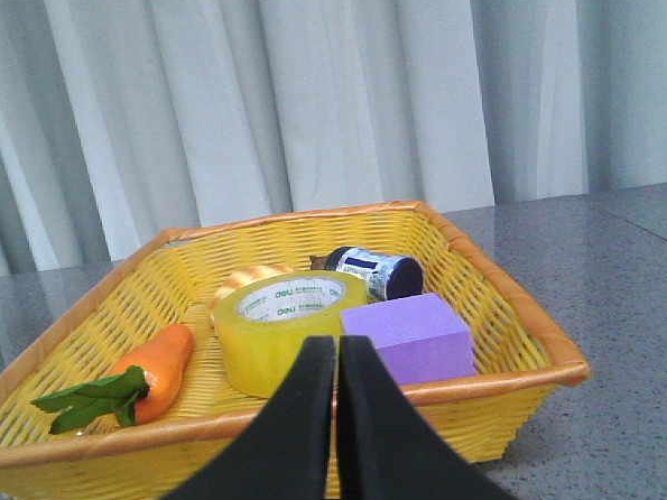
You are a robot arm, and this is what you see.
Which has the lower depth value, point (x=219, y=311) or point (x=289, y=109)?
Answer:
point (x=219, y=311)
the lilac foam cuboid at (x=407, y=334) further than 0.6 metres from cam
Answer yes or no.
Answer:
no
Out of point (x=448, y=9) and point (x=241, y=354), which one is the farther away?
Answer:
point (x=448, y=9)
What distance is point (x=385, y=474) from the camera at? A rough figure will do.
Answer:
about 0.06 metres
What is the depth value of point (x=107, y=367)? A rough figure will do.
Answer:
about 0.38 metres
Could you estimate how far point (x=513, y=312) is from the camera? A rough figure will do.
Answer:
about 0.30 metres
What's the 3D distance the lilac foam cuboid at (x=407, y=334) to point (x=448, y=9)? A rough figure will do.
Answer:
about 0.52 metres
